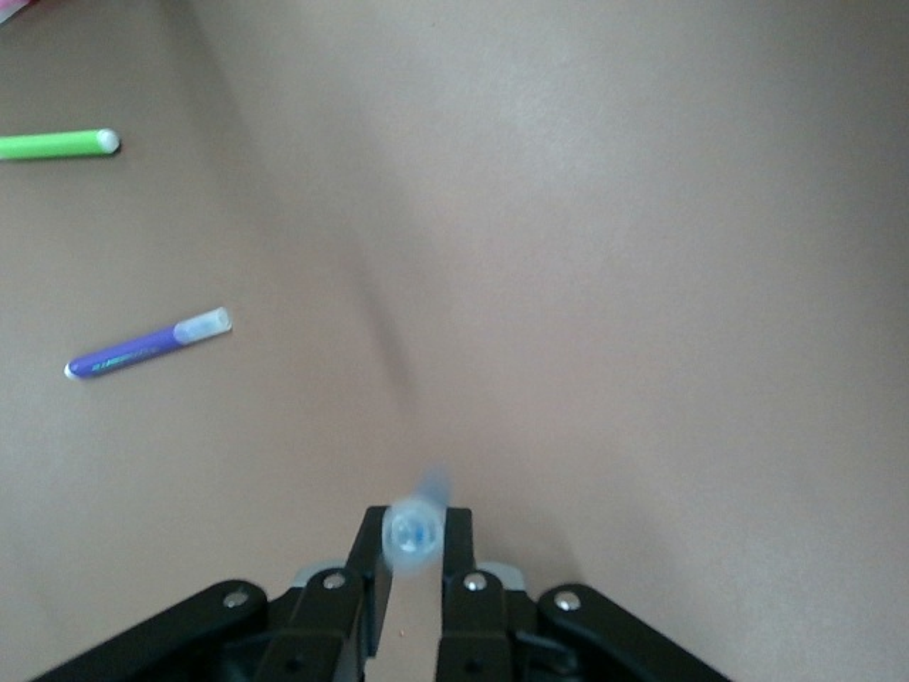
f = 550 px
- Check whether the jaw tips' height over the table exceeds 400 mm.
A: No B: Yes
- A
